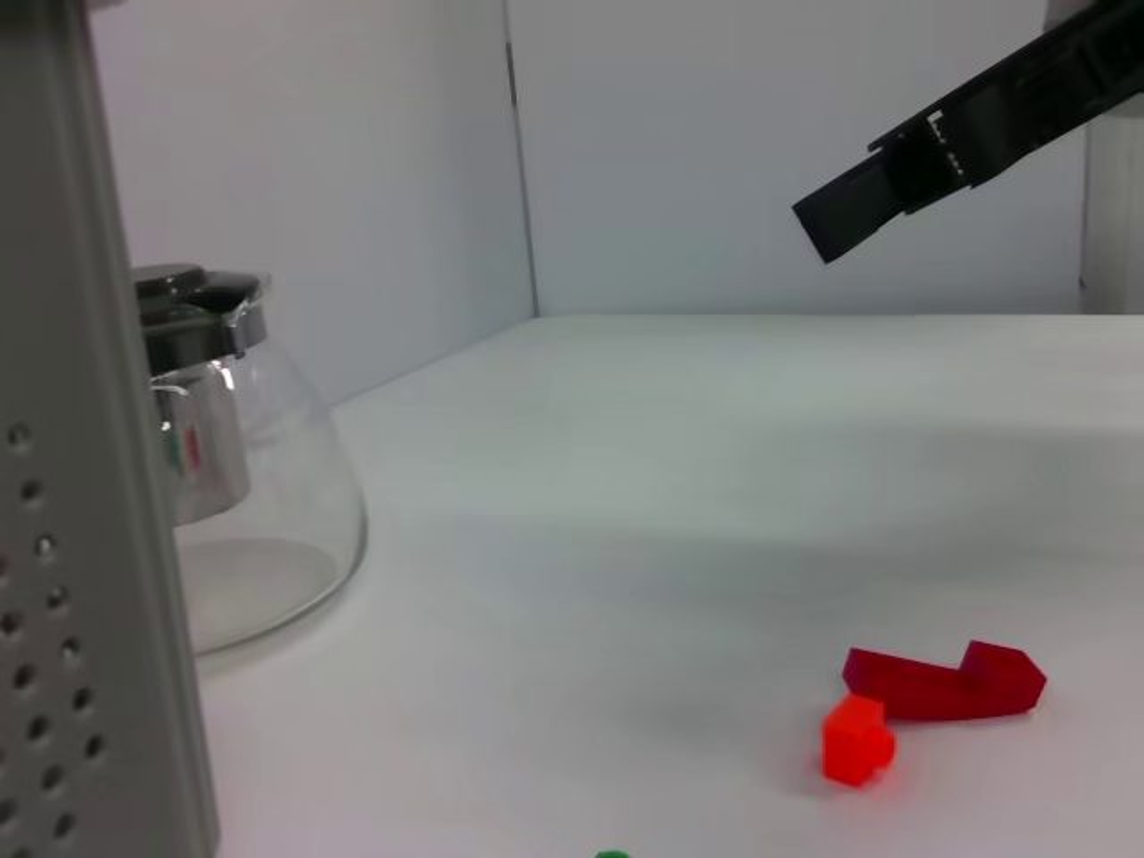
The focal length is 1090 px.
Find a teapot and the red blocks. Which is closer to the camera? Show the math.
Teapot: at (242, 519), depth ≈ 36.4 cm
Red blocks: at (858, 737), depth ≈ 26.3 cm
Comparison: 26.3 < 36.4
Closer to the camera: red blocks
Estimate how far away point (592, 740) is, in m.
0.296
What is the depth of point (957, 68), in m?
0.705
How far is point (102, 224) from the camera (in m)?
0.202
